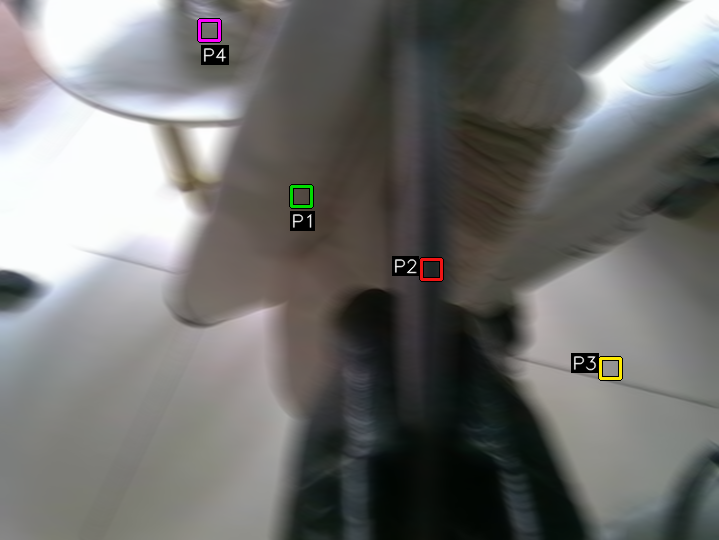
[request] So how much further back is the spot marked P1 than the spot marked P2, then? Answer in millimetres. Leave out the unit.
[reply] 65
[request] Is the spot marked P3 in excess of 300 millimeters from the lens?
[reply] Yes
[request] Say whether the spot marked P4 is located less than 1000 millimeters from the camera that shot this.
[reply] Yes
